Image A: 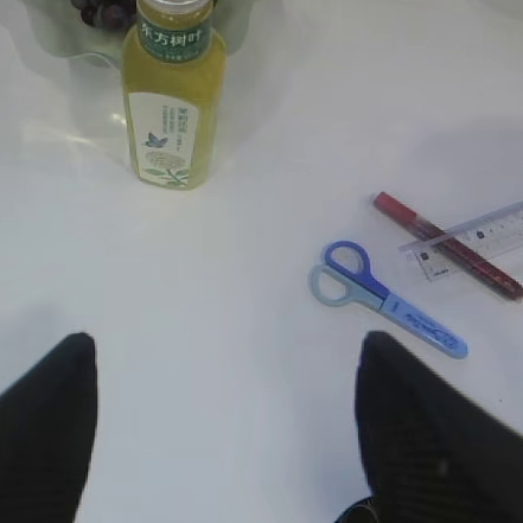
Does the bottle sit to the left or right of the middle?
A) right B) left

B)

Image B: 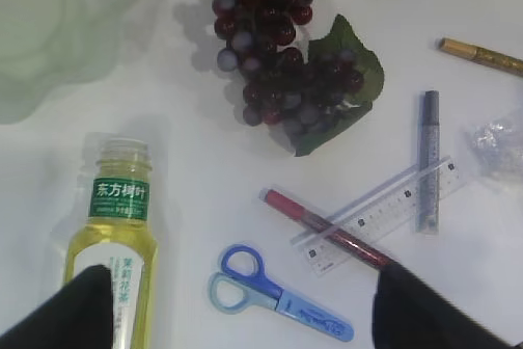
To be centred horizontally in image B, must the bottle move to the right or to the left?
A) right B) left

A)

